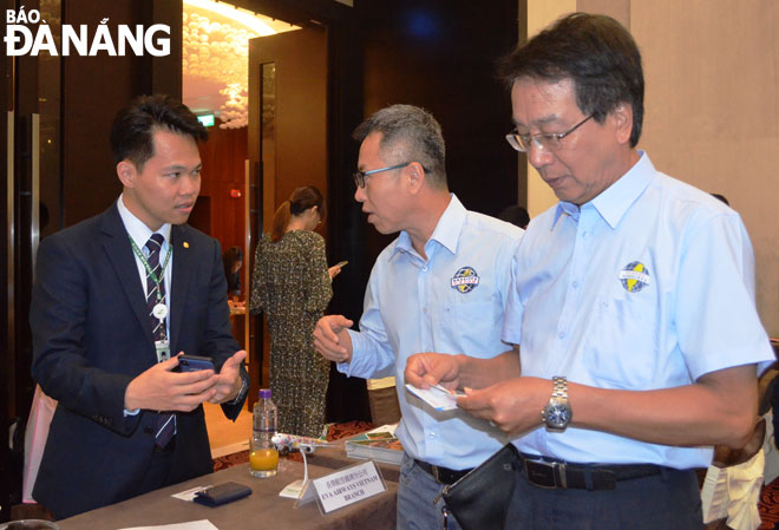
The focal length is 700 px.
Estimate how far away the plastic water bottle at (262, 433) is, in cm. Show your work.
Endpoints: (264, 388), (263, 477)
Physical span ≈ 28.4 cm
Span in pixels = sqrt((264 - 263)^2 + (477 - 388)^2) = 89 px
Distance from the camera = focal length * physical span / span in pixels = 700 * 28.4 / 89 = 223.4 cm
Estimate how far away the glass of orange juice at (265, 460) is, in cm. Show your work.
Endpoints: (264, 447), (264, 477)
Physical span ≈ 9.3 cm
Span in pixels = 477 - 447 = 30 px
Distance from the camera = focal length * physical span / span in pixels = 700 * 9.3 / 30 = 217.0 cm
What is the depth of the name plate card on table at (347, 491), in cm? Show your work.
Endpoints: (297, 504), (381, 474)
Physical span ≈ 24.8 cm
Span in pixels = sqrt((381 - 297)^2 + (504 - 474)^2) = 89 px
Distance from the camera = focal length * physical span / span in pixels = 700 * 24.8 / 89 = 195.1 cm
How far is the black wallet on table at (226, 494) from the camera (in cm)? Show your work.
Endpoints: (193, 501), (250, 487)
Physical span ≈ 16.1 cm
Span in pixels = sqrt((250 - 193)^2 + (501 - 487)^2) = 59 px
Distance from the camera = focal length * physical span / span in pixels = 700 * 16.1 / 59 = 191.0 cm
